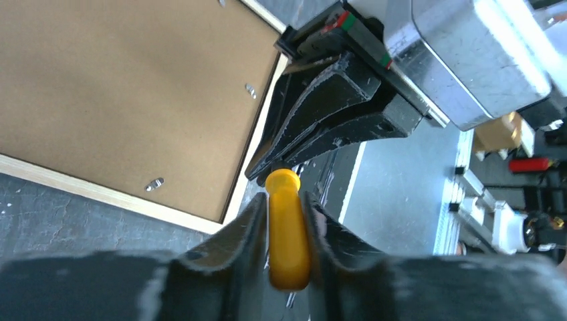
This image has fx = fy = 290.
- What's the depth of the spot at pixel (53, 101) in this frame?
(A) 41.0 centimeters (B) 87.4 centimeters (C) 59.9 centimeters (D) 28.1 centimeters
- (D)
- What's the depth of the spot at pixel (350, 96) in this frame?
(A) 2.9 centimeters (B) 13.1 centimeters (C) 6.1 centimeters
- (B)
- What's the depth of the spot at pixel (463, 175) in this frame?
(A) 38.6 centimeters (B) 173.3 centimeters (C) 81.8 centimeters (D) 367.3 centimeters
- (C)
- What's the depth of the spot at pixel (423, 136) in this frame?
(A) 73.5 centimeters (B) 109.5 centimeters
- (A)
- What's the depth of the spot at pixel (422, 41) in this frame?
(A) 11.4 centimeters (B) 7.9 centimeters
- (B)
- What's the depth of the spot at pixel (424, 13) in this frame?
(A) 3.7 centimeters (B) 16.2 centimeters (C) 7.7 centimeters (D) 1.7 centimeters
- (C)
